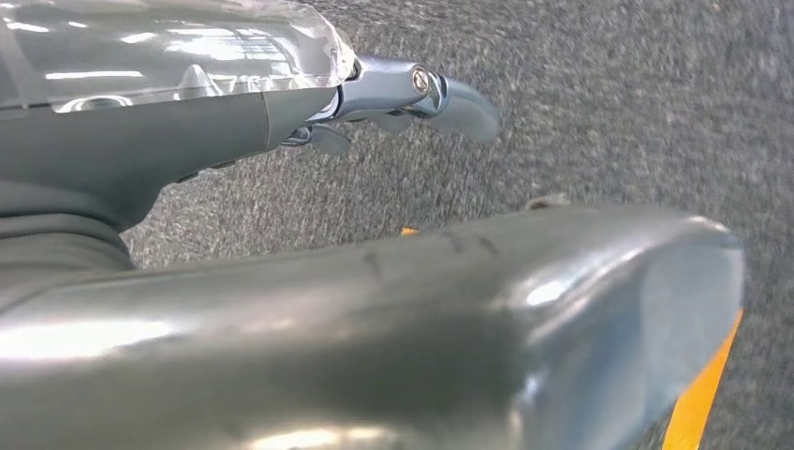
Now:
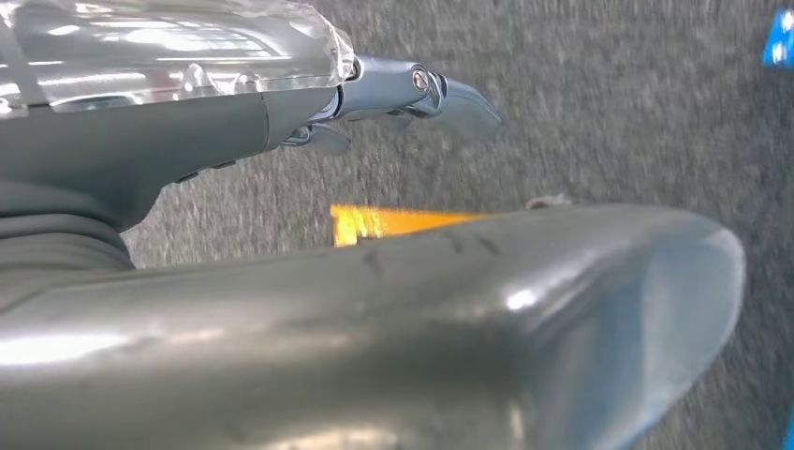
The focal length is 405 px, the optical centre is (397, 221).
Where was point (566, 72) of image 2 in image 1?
[590, 151]
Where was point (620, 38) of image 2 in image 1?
[647, 128]
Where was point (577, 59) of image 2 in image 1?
[602, 140]
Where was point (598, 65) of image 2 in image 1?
[623, 149]
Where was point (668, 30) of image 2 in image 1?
[695, 128]
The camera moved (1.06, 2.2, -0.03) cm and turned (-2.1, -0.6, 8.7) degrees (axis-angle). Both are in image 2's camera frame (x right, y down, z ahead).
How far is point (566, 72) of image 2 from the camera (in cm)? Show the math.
Match in image 1: (590, 151)
Lens distortion: small
Corrected for the turn = (590, 151) rotated by (2.1, 0.6, -8.7) degrees = (583, 106)
Disparity in y = 106 - 72 = 34 px
Pixels from centre = 106 - 221 = -115 px
Depth = (focal length × move down - pixels from centre × move ahead) / disparity = (405 × 2.2 - (-115) × (-0.03)) / 34 = (891 - 3.45) / 34 = 887.55 / 34 = 26.1 cm
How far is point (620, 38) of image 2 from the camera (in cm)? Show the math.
Match in image 1: (647, 128)
Lens distortion: small
Corrected for the turn = (647, 128) rotated by (2.1, 0.6, -8.7) degrees = (637, 74)
Disparity in y = 74 - 38 = 36 px
Pixels from centre = 74 - 221 = -147 px
Depth = (focal length × move down - pixels from centre × move ahead) / disparity = (405 × 2.2 - (-147) × (-0.03)) / 36 = (891 - 4.41) / 36 = 886.59 / 36 = 24.6 cm
